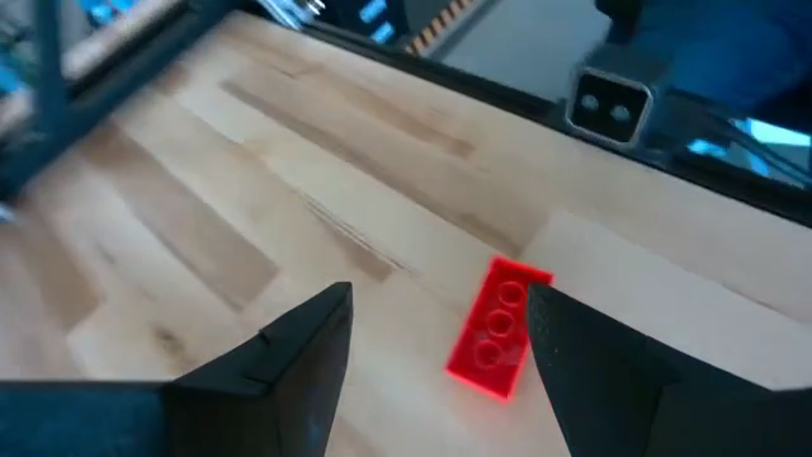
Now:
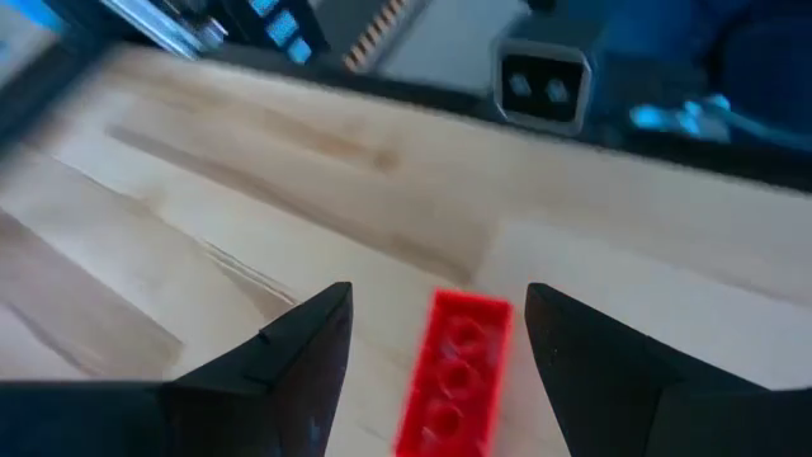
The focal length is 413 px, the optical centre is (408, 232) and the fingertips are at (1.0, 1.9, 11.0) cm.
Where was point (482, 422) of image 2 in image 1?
[517, 358]
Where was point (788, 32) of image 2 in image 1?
out of view
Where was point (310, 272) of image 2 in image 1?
[388, 229]
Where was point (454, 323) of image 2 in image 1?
[504, 284]
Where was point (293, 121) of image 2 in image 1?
[382, 101]
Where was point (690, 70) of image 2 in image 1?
[742, 111]
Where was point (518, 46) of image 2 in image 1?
[594, 71]
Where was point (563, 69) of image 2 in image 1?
[630, 96]
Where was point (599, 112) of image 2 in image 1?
[653, 137]
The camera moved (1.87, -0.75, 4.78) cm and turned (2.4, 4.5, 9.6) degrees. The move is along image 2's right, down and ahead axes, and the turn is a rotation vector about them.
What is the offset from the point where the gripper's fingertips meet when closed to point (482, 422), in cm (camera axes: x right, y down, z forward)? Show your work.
In image 1: (517, 358)
Lens distortion: small
Without the rotation = (517, 358) rotated by (-2.4, -4.5, -9.6) degrees = (505, 357)
Shift in y = 357 - 422 = -65 px
Pixels from centre = 357 - 232 = 125 px
Depth = (focal length * move down - pixels from centre * move ahead) / shift = (413 * (-0.75) - 125 * 4.78) / (-65) = (-309.75 - 597.5) / (-65) = -907.25 / (-65) = 14.0 cm
Right of the camera = (x - centre x) * depth / focal length = (482 - 408) * 14.0 / 413 = 2.5 cm
Down from the camera = (y - centre y) * depth / focal length = (422 - 232) * 14.0 / 413 = 6.4 cm
From the fingertips = (right, down, depth) - fingertips = (2.5, 6.4, 14.0) - (1.0, 1.9, 11.0) = (1.5, 4.5, 3.0) cm
Is that point where the fingertips would close? no
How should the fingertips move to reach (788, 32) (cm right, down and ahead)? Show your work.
In image 1: out of view, so can't triangulate
Depth by eye ≈ 18.2 cm
Right of the camera ≈ 16.9 cm
Down from the camera ≈ -8.9 cm
From the fingertips = (right, down, depth) - fingertips = (16.9, -8.9, 18.2) - (1.0, 1.9, 11.0) = (15.9, -10.8, 7.2) cm
Is that point where the fingertips would close? no
